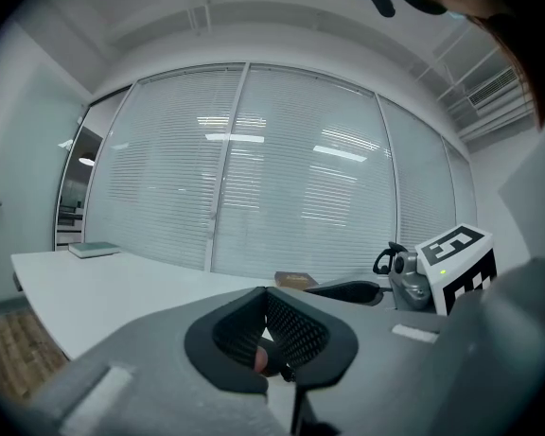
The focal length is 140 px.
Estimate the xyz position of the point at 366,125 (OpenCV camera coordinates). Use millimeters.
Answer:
(695, -677, 835)

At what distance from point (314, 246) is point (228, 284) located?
18.02 inches

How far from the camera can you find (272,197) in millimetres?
726

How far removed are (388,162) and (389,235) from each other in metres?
0.514

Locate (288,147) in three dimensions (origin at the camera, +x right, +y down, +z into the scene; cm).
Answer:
(9.1, -40.3, 75.9)

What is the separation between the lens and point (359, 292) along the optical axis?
13.6 cm

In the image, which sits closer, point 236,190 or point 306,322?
point 306,322

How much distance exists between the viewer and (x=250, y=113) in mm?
759

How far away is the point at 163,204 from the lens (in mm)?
667

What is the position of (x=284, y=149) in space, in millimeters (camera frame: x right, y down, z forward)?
(68, -383, 755)

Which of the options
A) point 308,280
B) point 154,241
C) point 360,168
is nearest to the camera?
point 308,280

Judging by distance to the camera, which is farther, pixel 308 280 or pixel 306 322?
pixel 308 280

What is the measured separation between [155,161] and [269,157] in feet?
2.278

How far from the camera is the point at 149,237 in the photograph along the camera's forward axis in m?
0.644

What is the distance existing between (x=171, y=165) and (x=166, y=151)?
0.114m

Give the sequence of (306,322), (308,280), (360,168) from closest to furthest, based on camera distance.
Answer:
(306,322)
(308,280)
(360,168)

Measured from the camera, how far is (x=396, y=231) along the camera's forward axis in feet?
2.513

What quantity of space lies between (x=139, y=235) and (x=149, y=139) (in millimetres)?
628

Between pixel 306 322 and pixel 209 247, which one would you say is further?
pixel 209 247

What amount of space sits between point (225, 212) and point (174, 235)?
0.308 m

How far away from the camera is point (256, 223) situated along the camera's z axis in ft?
2.321

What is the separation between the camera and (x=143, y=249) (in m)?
0.634

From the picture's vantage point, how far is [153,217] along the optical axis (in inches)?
25.85
